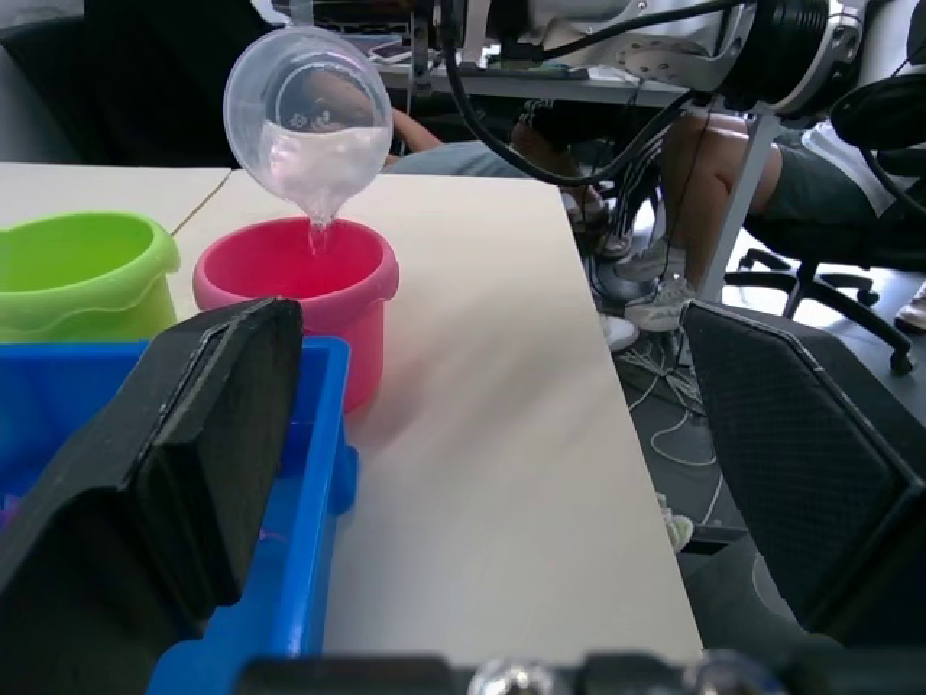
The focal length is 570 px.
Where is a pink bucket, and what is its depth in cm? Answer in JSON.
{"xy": [297, 283], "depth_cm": 37.6}
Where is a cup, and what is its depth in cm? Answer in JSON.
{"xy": [308, 123], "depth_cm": 33.9}
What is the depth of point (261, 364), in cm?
7.6
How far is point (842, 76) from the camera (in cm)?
30.5
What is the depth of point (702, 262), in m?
1.327
